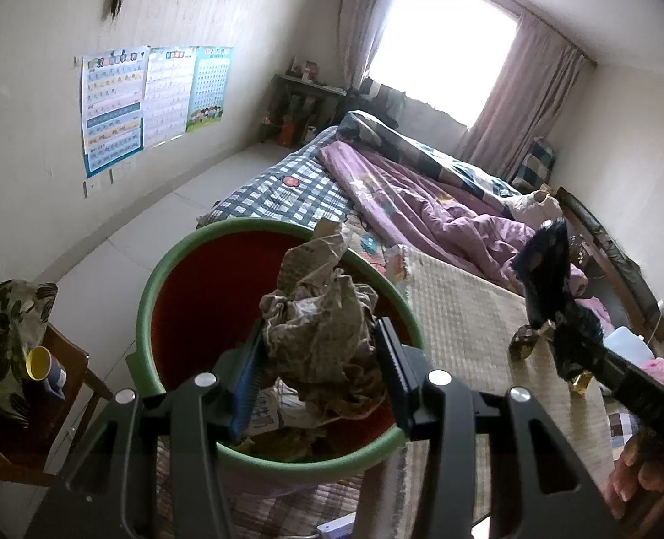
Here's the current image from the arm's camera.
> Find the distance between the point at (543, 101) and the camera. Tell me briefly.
Roughly 180.2 cm from the viewpoint.
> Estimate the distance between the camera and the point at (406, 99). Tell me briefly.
About 236.1 cm from the camera.
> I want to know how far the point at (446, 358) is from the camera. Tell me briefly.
Depth: 30.6 cm.
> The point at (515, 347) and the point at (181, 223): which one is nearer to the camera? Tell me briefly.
The point at (515, 347), it seems.
